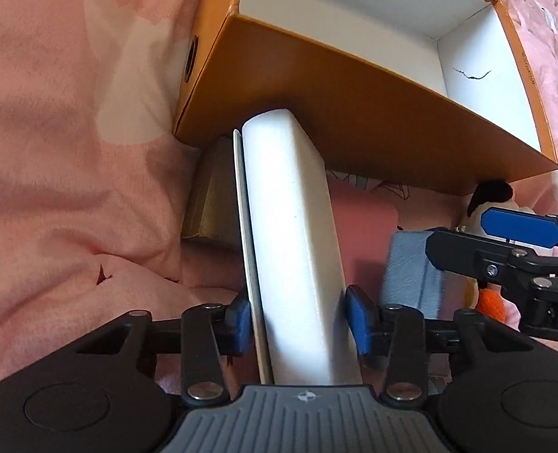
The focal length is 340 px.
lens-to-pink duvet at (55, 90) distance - 11.6 cm
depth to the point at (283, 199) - 13.3 cm
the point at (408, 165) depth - 23.3 cm
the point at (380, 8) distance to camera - 31.3 cm
